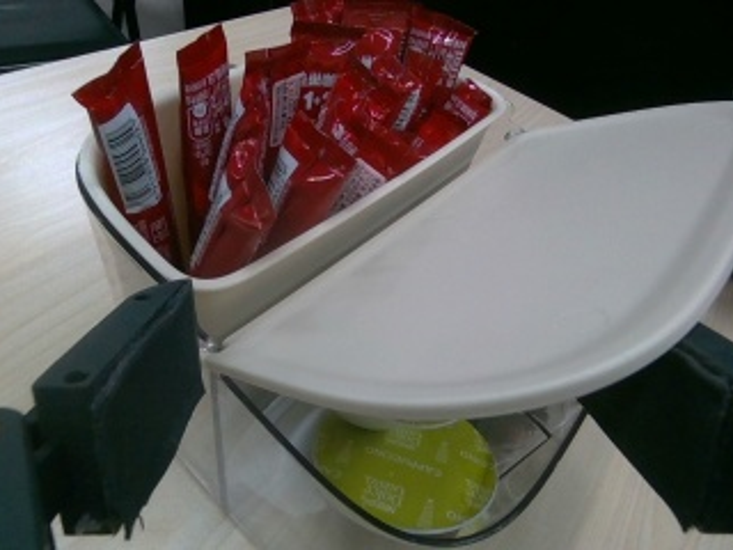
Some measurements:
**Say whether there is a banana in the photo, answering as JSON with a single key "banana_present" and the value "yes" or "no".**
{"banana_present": "no"}

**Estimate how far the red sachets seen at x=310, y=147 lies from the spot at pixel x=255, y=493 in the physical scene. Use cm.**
11.9 cm.

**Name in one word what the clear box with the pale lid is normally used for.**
Storage

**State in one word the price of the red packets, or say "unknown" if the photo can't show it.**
Unknown

